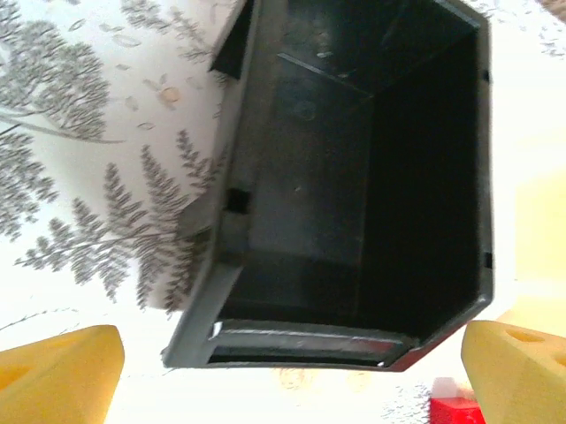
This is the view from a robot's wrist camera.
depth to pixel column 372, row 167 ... 21.5 centimeters
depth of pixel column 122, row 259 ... 15.2 centimeters
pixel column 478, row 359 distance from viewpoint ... 8.7 centimeters
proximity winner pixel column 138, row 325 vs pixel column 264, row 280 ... pixel column 138, row 325
